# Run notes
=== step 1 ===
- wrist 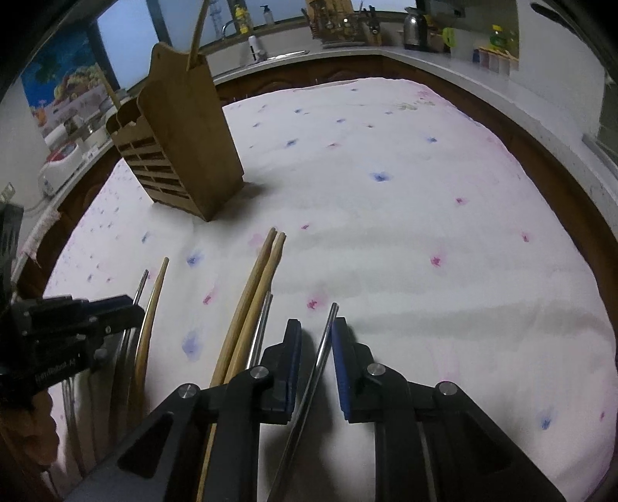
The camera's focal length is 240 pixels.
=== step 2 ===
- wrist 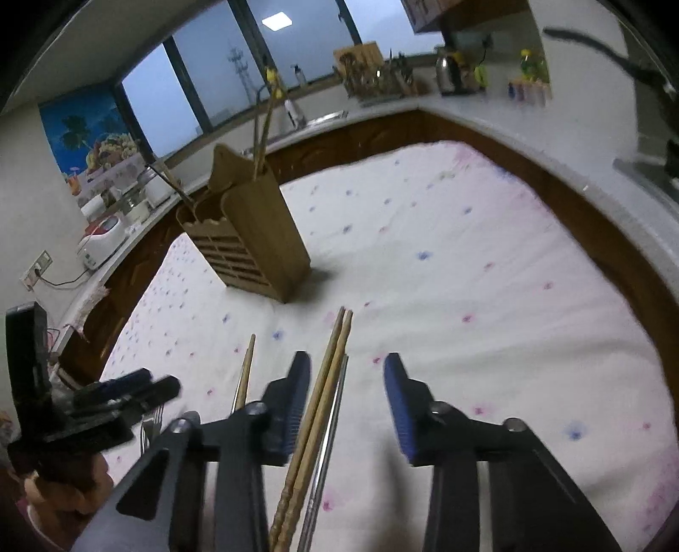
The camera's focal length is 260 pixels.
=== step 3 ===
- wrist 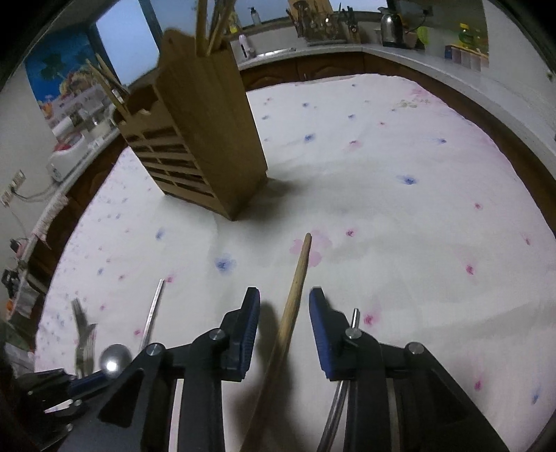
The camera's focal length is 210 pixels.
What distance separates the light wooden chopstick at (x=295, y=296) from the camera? About 0.129 meters
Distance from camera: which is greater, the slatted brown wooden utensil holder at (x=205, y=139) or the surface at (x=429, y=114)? The surface at (x=429, y=114)
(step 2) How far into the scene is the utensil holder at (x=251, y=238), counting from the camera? About 0.243 meters
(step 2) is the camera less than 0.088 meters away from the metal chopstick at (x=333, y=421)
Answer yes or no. No
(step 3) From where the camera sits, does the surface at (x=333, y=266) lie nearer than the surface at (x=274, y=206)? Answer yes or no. Yes
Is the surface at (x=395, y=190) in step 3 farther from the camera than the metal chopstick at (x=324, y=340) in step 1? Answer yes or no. Yes
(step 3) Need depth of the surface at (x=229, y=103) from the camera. About 0.136 meters
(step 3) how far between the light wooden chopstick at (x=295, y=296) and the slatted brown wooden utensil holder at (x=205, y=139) About 0.124 meters
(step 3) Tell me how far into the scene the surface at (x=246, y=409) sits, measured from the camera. About 0.095 meters
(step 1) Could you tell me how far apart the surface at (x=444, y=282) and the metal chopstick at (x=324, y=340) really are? About 0.080 meters
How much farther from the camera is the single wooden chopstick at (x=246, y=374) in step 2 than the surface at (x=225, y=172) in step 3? 0.072 meters
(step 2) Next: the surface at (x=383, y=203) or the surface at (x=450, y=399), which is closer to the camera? The surface at (x=450, y=399)
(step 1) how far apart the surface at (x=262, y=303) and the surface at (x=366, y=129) About 0.240 meters
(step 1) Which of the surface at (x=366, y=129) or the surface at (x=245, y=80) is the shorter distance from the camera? The surface at (x=366, y=129)
